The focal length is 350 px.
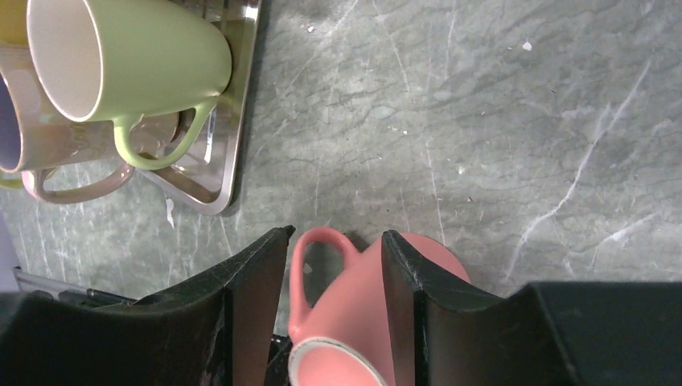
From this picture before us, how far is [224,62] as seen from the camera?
264 millimetres

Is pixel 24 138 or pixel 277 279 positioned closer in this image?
pixel 277 279

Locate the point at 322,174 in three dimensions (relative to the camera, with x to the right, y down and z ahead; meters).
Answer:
(-0.019, -0.012, 0.259)

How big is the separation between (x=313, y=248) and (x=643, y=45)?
23.3cm

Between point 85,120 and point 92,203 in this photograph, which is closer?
point 85,120

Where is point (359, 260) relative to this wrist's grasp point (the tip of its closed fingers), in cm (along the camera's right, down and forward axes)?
(1.3, 2.1, 5.5)

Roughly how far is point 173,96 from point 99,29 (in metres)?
0.063

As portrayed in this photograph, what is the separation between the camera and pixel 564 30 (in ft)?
0.551

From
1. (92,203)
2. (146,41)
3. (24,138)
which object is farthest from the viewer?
(92,203)

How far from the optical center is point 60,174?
1.544ft

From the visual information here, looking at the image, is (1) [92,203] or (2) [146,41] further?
(1) [92,203]

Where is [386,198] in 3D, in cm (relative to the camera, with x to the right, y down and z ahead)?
(2.7, 0.5, 23.7)

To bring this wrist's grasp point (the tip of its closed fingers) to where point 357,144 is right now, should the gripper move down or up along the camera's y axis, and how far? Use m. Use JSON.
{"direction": "up", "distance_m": 0.051}

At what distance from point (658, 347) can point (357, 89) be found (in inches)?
8.45

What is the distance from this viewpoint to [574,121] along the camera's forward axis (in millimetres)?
175

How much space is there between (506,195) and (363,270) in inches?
3.64

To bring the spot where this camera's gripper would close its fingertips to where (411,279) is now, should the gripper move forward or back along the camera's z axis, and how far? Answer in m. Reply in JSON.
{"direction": "back", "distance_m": 0.062}

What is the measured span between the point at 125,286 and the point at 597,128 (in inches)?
20.87

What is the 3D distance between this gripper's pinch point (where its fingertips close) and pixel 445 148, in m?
0.099

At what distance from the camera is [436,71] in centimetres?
20.2

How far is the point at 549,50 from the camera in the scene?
0.567 feet

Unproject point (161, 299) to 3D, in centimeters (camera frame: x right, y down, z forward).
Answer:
(-3.9, 2.3, 7.3)

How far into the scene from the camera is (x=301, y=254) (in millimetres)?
218

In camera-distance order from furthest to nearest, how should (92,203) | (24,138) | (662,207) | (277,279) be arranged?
(92,203)
(24,138)
(662,207)
(277,279)

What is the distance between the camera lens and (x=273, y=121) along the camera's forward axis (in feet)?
0.884

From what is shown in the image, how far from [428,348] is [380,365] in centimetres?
9.0

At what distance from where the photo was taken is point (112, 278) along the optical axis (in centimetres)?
47.2
